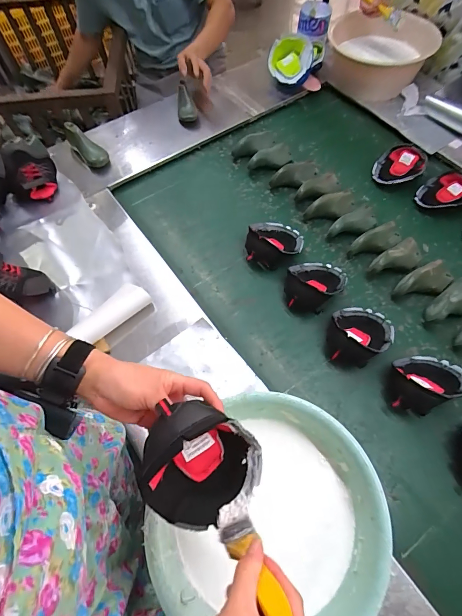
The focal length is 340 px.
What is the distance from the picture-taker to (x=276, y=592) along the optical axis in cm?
26.3

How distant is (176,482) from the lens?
349mm

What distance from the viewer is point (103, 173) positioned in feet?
2.942

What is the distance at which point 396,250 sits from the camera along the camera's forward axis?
75.4cm

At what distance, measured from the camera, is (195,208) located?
0.878m

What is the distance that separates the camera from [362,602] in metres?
0.400

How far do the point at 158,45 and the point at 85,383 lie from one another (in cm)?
125.1

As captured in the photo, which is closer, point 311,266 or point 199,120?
point 311,266

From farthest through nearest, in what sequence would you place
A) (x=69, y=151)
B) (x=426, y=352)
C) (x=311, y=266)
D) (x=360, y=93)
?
(x=360, y=93)
(x=69, y=151)
(x=311, y=266)
(x=426, y=352)

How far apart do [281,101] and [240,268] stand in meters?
0.616

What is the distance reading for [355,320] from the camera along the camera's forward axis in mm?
697

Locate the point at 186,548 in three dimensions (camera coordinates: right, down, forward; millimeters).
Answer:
(-66, 355, 502)

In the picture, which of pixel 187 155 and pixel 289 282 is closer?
pixel 289 282

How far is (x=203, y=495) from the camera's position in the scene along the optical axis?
364mm

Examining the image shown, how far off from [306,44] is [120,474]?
50.21 inches

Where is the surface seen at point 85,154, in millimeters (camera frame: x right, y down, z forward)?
(-385, -407, 894)

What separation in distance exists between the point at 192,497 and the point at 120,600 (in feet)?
0.549

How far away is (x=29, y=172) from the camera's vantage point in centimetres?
80.4

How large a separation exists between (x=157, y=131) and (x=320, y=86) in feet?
1.802

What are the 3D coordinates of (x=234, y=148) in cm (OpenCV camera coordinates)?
(1.0, -44.0, 93.5)

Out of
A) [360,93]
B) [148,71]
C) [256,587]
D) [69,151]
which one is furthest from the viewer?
[148,71]

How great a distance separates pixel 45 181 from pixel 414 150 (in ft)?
3.056

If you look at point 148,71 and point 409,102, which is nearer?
point 409,102
